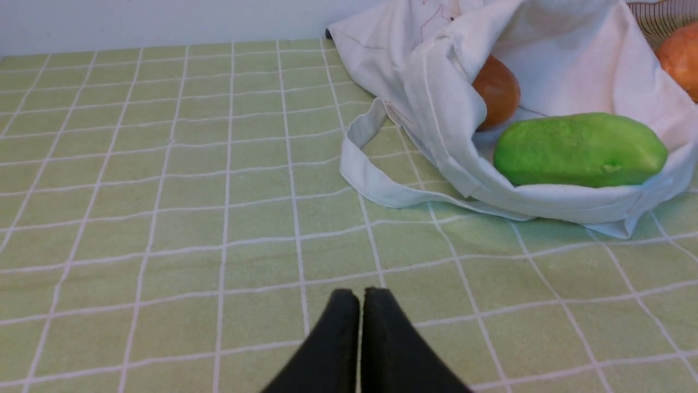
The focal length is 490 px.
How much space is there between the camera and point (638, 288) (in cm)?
28.7

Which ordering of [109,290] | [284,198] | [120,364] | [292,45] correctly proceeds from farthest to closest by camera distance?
[292,45] > [284,198] > [109,290] > [120,364]

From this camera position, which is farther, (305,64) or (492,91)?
(305,64)

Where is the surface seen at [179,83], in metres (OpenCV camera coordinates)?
(-0.162, -0.112, 0.465)

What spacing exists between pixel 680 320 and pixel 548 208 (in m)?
0.092

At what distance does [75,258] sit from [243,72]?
248mm

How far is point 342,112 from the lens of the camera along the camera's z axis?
42.8 cm

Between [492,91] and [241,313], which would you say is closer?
[241,313]

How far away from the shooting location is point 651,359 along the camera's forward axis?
0.831 feet

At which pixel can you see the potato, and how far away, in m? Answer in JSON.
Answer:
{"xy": [497, 90], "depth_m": 0.370}

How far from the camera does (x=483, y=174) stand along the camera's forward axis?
269mm

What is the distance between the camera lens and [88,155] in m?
0.384

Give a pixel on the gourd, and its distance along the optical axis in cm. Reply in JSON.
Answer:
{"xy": [579, 150], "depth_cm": 28.1}

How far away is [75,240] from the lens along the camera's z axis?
1.041ft

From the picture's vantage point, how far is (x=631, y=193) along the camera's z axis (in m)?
0.270

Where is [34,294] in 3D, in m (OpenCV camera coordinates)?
(-0.183, 0.053, 0.286)

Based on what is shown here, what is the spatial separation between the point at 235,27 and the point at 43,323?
35.5 cm

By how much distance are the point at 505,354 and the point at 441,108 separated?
139mm

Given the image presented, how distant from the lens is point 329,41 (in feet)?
1.737
